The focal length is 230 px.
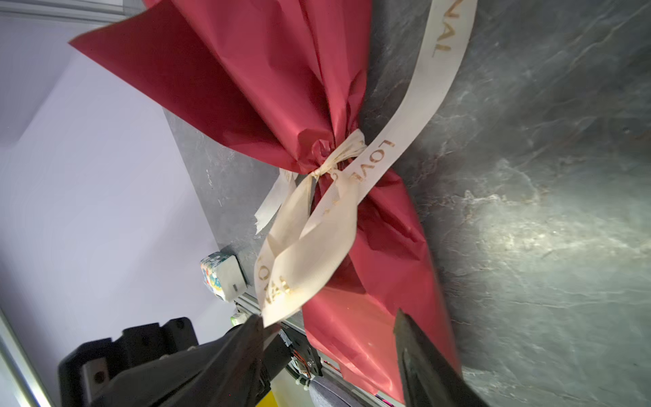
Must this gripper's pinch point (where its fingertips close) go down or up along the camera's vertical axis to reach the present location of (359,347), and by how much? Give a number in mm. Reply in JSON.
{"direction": "down", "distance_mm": 57}

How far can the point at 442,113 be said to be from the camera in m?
0.139

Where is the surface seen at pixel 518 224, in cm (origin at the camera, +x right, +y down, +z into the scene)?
(10.9, 1.5, 13.1)

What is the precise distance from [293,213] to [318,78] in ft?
0.285

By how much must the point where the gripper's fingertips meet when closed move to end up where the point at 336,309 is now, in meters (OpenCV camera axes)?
(0.007, 0.033, 0.084)

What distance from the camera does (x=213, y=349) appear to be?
0.429 ft

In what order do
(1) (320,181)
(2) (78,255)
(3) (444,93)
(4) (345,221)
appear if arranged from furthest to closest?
(2) (78,255) → (1) (320,181) → (3) (444,93) → (4) (345,221)

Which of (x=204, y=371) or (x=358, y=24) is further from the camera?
(x=358, y=24)

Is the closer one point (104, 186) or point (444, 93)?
point (444, 93)

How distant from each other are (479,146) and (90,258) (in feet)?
2.477

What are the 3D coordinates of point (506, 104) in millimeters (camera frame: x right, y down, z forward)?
(92, -44, 118)

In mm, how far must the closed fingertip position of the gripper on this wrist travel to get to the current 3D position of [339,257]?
27

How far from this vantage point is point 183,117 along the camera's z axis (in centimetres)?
13.7

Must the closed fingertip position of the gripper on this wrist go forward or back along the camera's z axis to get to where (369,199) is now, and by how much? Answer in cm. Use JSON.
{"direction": "forward", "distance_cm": 4.9}

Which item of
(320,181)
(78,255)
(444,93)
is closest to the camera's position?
(444,93)

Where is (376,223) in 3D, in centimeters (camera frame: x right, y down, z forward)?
(2.9, 1.5, 13.8)

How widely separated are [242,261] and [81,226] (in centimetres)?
36.7

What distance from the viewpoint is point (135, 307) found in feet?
1.829

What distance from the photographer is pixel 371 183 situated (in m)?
0.131

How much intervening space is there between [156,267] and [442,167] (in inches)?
27.74

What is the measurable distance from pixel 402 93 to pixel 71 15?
0.799 m

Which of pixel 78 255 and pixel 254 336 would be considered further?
pixel 78 255

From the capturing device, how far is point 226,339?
0.134m

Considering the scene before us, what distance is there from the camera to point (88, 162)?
0.529 m

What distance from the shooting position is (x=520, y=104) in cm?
11.4

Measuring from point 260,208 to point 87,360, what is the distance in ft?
0.801

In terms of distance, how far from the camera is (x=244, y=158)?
346 millimetres
